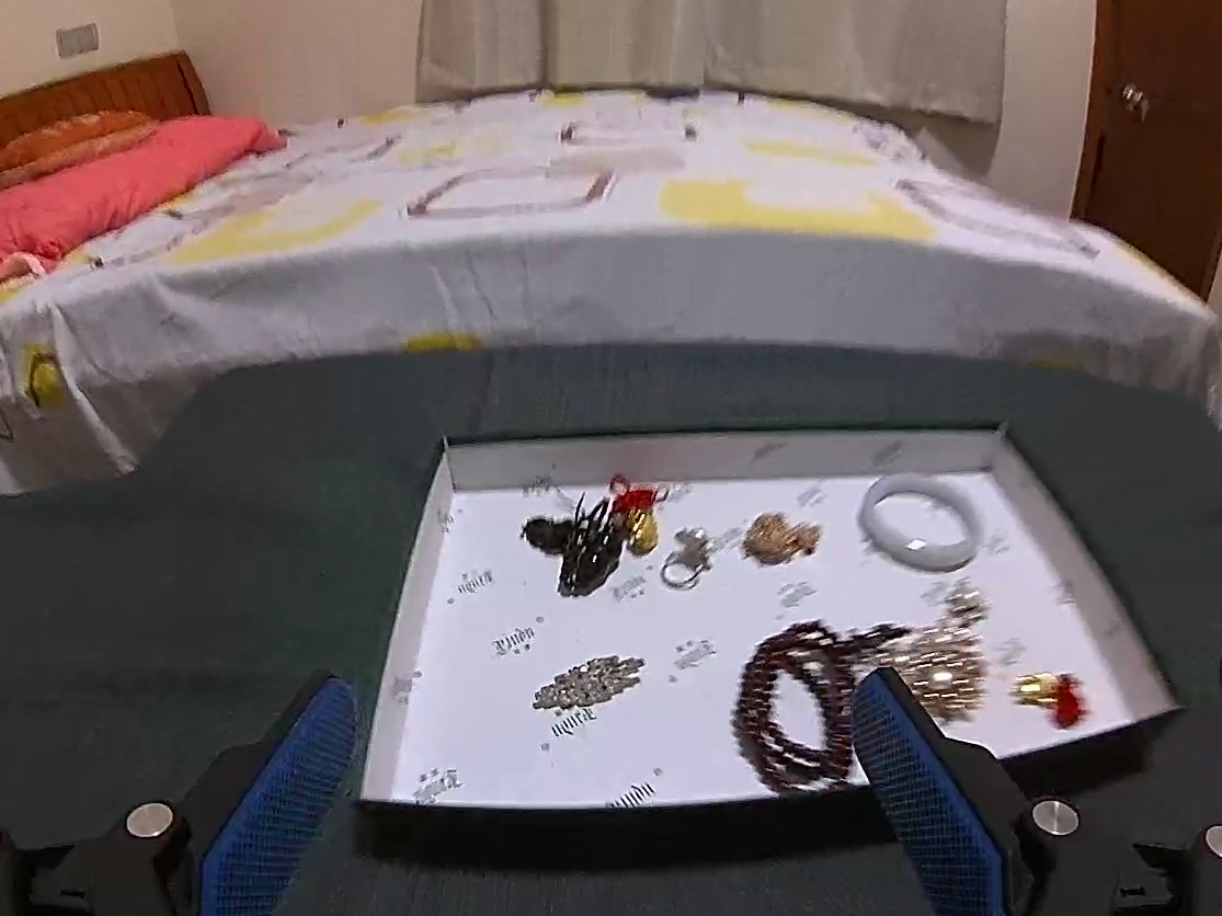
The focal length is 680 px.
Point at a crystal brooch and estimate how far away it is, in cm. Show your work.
Location: (590, 682)
Edges: (533, 702), (643, 666)
Apparent span = sqrt((643 - 533)^2 + (702 - 666)^2) = 116 px
Physical span: about 4.8 cm
Depth = focal length * physical span / apparent span = 680 * 4.8 / 116 = 28.1 cm
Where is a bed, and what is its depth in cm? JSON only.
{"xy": [584, 229], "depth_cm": 54.4}
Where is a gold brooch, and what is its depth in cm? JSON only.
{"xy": [781, 539], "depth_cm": 32.3}
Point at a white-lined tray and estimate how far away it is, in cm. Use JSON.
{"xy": [1054, 565], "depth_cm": 30.1}
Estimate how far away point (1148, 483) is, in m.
0.366
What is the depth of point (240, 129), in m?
1.234
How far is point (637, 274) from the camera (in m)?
0.545
